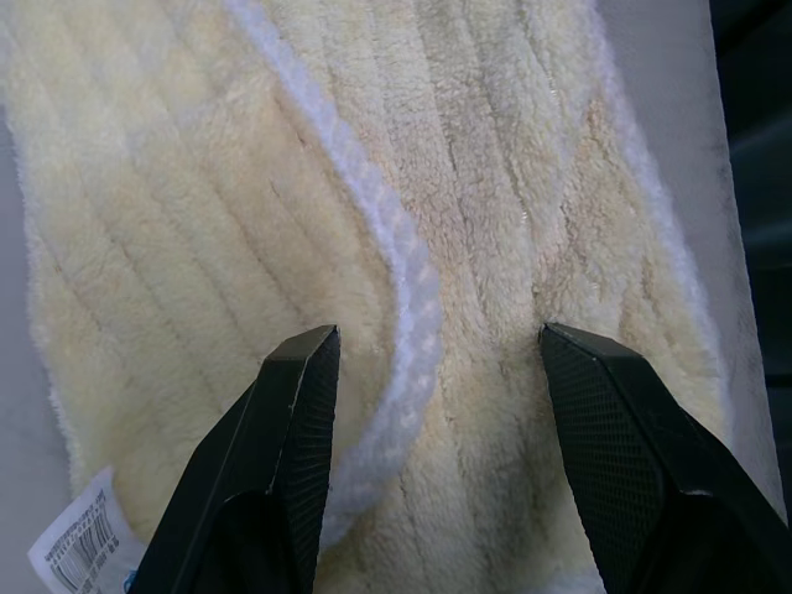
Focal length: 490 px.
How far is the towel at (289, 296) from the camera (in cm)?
11.4
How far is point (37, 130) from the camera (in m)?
0.129
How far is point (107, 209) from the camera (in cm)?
11.8
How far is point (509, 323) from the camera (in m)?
0.101
